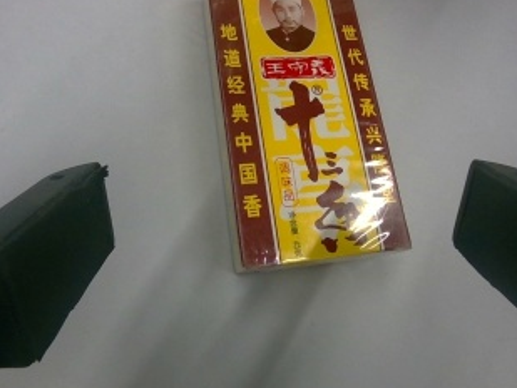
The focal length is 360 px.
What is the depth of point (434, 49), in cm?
18.0
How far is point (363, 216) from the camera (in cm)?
12.2
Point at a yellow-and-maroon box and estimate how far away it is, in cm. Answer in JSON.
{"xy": [317, 213], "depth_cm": 12.0}
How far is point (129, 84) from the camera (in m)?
0.144
